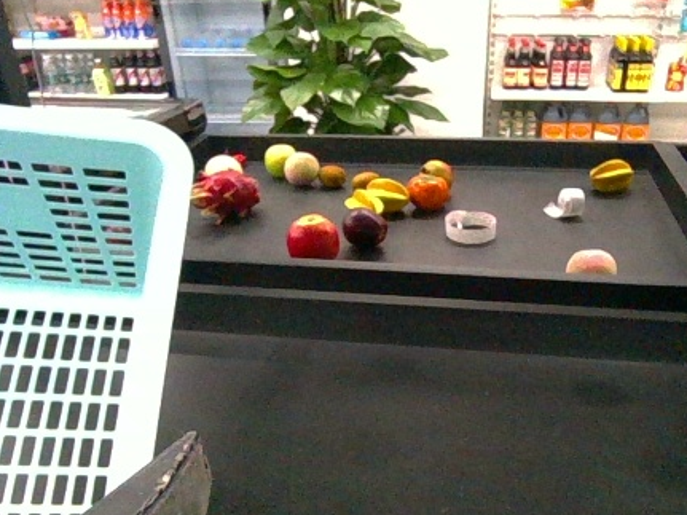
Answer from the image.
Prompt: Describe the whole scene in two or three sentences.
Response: A black display counter holds a scattering of colorful fruit along with a couple of small whitish items. A pale green and white plastic basket fills the left side of the view. Behind the counter are a leafy green plant and store shelves stocked with bottles.

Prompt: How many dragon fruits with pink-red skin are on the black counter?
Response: One

Prompt: At what distance from the camera does the white tape roll at 471,227 appear? Use centimeters.
Response: about 120.0 cm

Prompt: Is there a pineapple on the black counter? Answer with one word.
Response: No

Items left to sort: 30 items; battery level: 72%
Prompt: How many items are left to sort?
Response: 30 items

